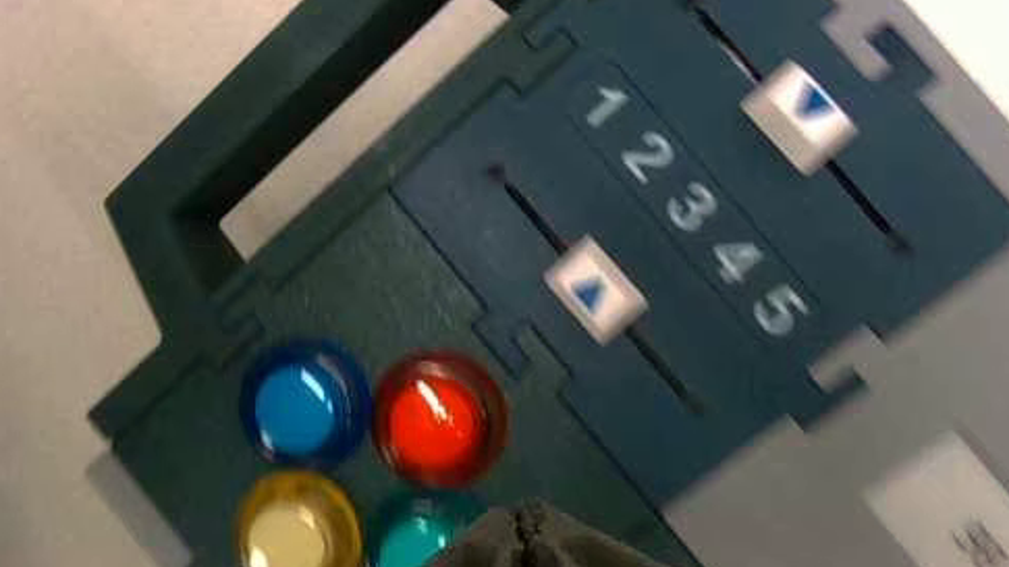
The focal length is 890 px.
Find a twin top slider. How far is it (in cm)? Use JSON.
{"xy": [802, 115], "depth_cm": 18.0}
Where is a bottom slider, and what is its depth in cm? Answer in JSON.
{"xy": [598, 289], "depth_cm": 19.7}
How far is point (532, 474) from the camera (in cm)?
21.1
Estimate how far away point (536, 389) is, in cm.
20.9
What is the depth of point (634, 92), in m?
0.198
